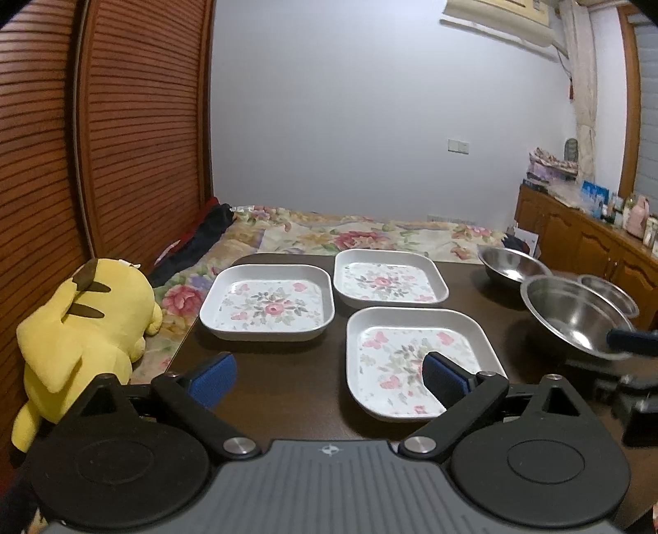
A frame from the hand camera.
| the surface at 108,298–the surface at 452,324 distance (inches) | 23.8 |
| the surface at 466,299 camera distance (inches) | 15.3 |
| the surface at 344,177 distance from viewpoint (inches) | 79.4 |
